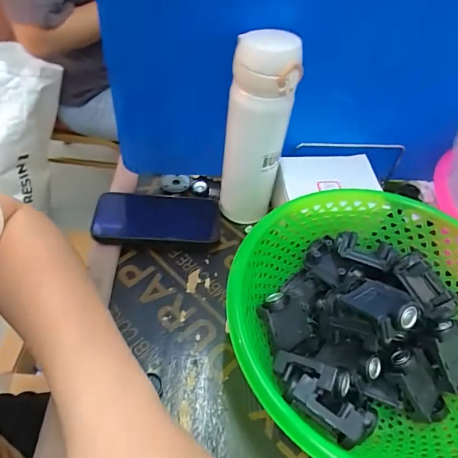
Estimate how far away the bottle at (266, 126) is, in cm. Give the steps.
Edges: (272, 29), (249, 224)
Actual size parallel to the image plane: about 22.0 cm
Size in the image = sqrt((272 - 249)^2 + (224 - 29)^2) = 196 px
Focal length: about 360 px
Distance = focal length * actual size / size in the image = 360 * 22.0 / 196 = 40.4 cm
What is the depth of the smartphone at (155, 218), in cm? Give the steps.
Edges: (92, 217), (219, 219)
Actual size parallel to the image plane: about 15.6 cm
Size in the image = sqrt((219 - 92)^2 + (219 - 217)^2) = 127 px
Distance = focal length * actual size / size in the image = 360 * 15.6 / 127 = 44.2 cm
